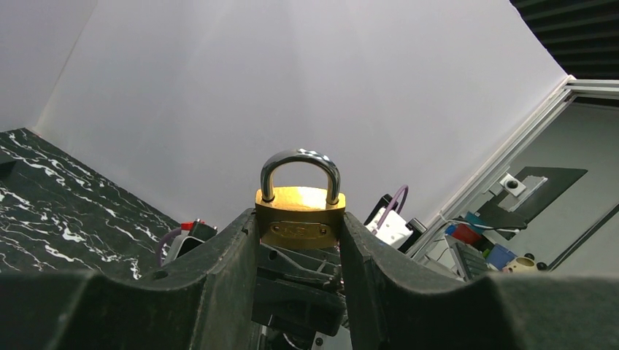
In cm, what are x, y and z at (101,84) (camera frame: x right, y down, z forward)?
(-50.5, -23.2, 77.7)

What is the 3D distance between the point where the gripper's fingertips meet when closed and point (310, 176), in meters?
0.714

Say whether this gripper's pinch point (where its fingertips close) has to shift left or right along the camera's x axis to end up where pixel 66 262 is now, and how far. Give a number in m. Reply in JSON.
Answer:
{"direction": "left", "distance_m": 0.423}

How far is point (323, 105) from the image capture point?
789 mm

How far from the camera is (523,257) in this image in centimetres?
263.4

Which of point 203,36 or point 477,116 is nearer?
point 203,36

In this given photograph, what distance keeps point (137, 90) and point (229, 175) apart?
30.9cm

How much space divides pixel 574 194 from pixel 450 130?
2962mm

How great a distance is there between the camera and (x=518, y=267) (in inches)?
101.45

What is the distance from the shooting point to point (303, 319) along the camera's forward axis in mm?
229

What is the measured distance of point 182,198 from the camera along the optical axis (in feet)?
2.880

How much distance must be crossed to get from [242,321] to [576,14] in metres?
3.373

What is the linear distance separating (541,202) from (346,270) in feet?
2.699

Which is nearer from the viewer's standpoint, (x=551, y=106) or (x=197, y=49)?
(x=197, y=49)

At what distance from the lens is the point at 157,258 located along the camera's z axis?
0.281 feet

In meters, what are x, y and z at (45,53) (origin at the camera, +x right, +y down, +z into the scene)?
(-0.569, -0.275, 0.687)

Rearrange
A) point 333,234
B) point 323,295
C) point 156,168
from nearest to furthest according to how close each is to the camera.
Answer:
1. point 333,234
2. point 323,295
3. point 156,168

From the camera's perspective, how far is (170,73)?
2.509ft

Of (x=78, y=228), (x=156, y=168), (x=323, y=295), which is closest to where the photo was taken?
(x=323, y=295)

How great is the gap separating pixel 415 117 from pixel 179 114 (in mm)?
602

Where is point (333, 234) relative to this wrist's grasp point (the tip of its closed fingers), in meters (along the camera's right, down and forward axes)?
(0.016, 0.007, -0.010)

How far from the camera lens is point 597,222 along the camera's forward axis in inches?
103.80

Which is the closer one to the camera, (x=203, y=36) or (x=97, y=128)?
(x=203, y=36)

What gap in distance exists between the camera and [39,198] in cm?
62.9

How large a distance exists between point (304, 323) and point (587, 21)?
3.313 metres

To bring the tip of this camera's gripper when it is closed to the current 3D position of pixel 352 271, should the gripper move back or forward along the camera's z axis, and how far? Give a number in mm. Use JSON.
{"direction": "back", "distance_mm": 40}

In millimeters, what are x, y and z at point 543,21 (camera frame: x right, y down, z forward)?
(2019, -1320, 2625)
